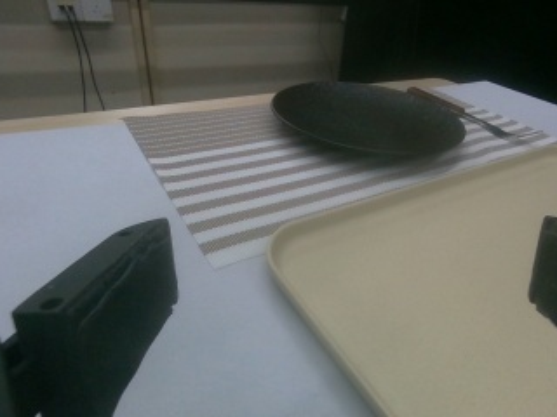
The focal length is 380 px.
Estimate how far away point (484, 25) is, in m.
1.146
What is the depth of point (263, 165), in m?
0.329
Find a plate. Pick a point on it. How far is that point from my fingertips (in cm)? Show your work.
Where the fingertips would meet: pixel (347, 230), depth: about 11.2 cm
Plate: pixel (366, 117), depth: about 43.6 cm
Ahead = object depth - fingertip depth = 43.6 - 11.2 = 32.4 cm
Right of the fingertips: about 5.3 cm
Down from the fingertips: about -11.1 cm
Distance = sqrt(ahead^2 + right^2 + down^2) = sqrt(32.4^2 + 5.3^2 + (-11.1)^2) = 34.7 cm
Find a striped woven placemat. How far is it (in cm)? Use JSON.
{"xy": [249, 178], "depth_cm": 31.0}
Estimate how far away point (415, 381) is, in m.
0.170
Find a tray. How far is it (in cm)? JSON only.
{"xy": [401, 270], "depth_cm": 23.1}
